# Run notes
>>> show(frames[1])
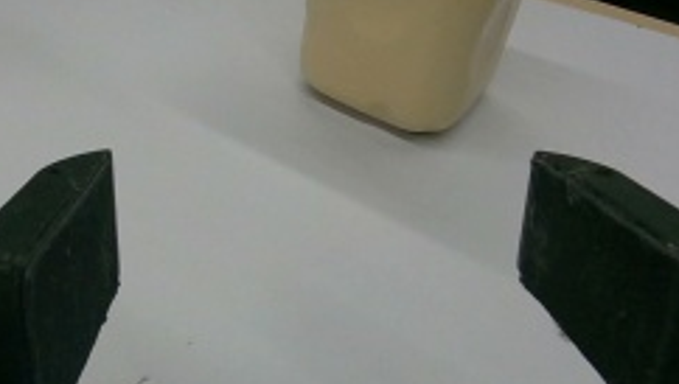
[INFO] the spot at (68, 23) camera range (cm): 33
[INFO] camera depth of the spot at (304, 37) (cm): 29
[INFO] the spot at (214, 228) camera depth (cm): 23
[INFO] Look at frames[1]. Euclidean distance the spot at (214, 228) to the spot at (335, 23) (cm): 11
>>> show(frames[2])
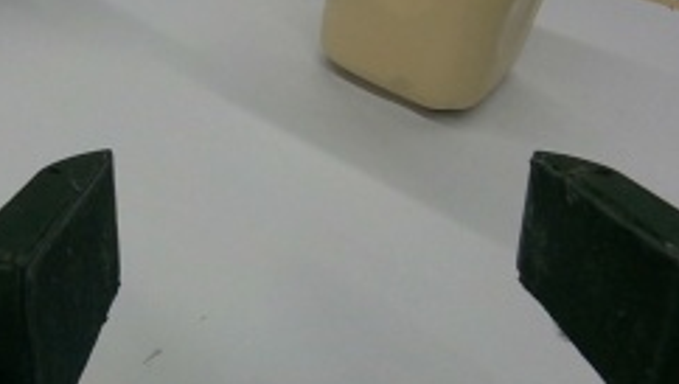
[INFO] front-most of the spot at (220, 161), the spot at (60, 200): spot at (60, 200)
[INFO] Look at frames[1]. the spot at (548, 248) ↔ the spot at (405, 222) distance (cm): 15
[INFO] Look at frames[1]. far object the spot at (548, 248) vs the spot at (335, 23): spot at (335, 23)
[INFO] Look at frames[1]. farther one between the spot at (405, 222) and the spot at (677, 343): spot at (405, 222)
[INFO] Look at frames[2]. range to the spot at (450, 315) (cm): 20
